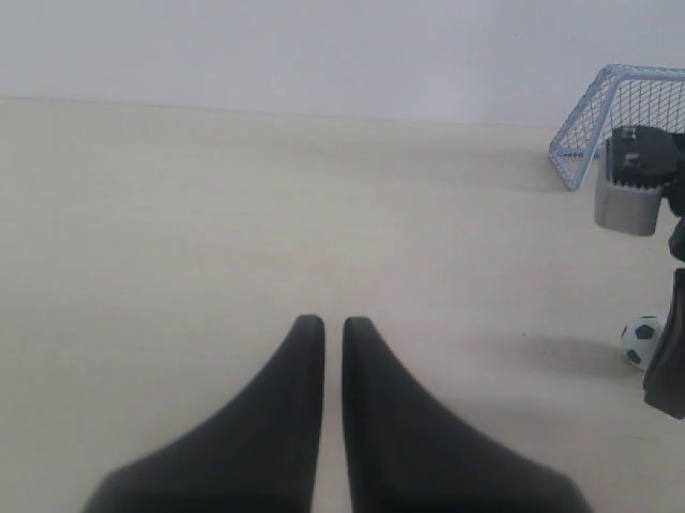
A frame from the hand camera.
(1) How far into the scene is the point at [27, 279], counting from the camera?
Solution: It's about 410 millimetres away.
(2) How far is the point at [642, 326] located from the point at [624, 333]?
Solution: Somewhere around 19 millimetres.
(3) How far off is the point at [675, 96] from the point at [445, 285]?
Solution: It comes to 374 millimetres.
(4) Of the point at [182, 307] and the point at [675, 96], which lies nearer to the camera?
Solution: The point at [182, 307], by the look of it.
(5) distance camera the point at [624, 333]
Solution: Somewhere near 346 millimetres.
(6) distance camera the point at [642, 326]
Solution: It's 329 millimetres away.
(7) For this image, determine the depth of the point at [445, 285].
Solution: 416 millimetres, roughly.
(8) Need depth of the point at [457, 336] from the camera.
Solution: It's 370 millimetres away.
